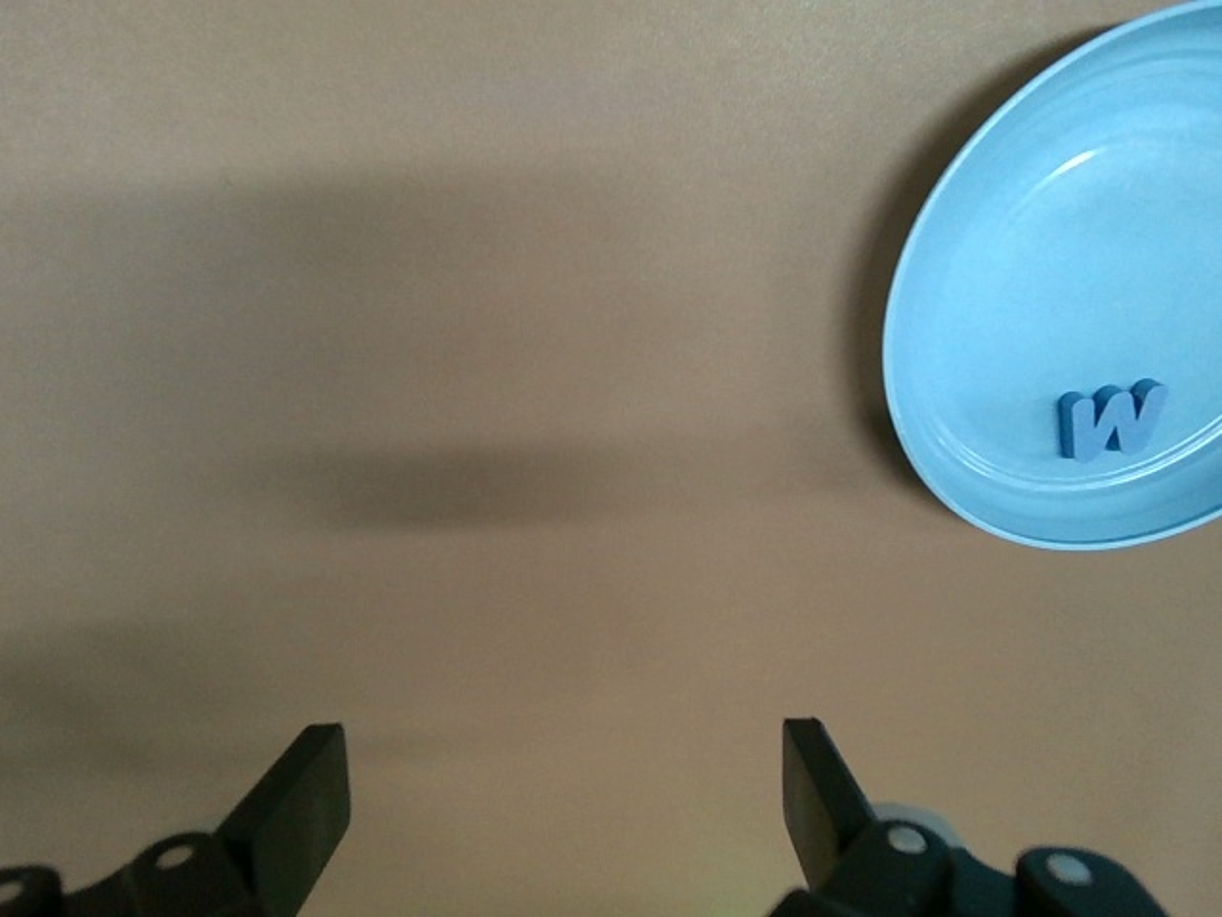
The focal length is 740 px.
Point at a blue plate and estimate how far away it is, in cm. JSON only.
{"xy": [1054, 333], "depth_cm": 28.6}
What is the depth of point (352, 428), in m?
0.30
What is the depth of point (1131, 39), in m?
0.23
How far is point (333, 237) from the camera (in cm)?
26.5
